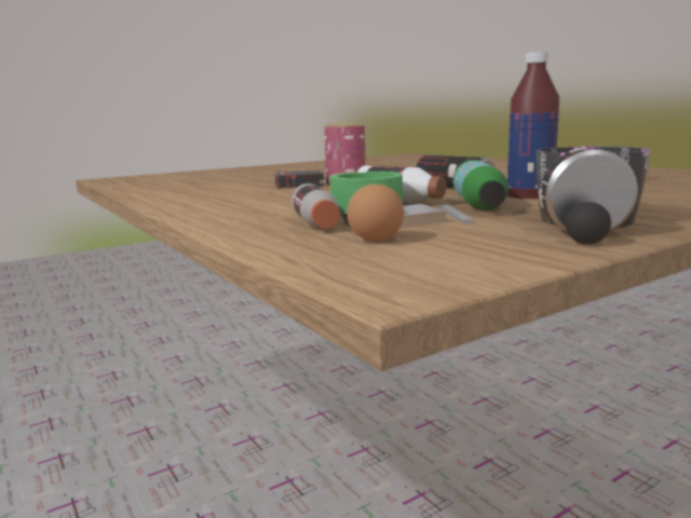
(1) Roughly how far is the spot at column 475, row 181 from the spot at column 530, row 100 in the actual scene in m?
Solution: 0.171
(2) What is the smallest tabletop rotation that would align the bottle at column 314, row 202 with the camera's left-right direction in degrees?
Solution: 76
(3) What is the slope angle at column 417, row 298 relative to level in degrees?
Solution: 0
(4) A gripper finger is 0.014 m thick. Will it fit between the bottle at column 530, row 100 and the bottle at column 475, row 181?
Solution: yes
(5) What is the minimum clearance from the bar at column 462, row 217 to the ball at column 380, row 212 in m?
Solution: 0.101
